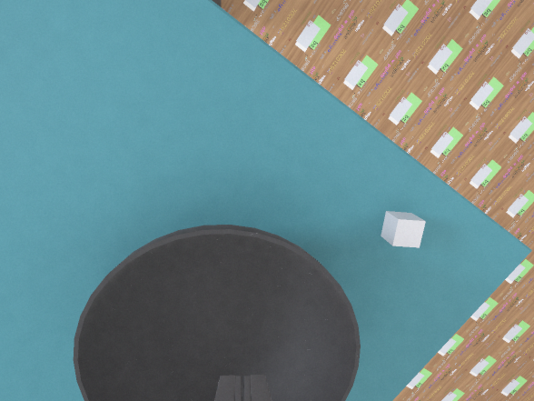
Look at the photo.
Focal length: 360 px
[request] How far must I push the gripper forward so the fingertips line up with the bowl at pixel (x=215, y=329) (centimetres)? Round it. Leave out the unit.
[reply] 17
[request] how far sideways is the block from the tool tip
(in centimetres) Round it.
[reply] 13 right
[request] how far do I still have to push forward to be even with the block
(in centimetres) Round it. Leave out the unit.
[reply] 16
[request] To grab the bowl, do I steer left or right?
[reply] left
[request] What left-right shift would put the TCP in line with the spot at pixel (x=324, y=288) (centimetres)? Round it.
[reply] 6 right
[request] Along the gripper's pointing direction, how far is the fingertip plane from the spot at pixel (x=324, y=288) (centimetres)? Round it. Leave out the unit.
[reply] 14
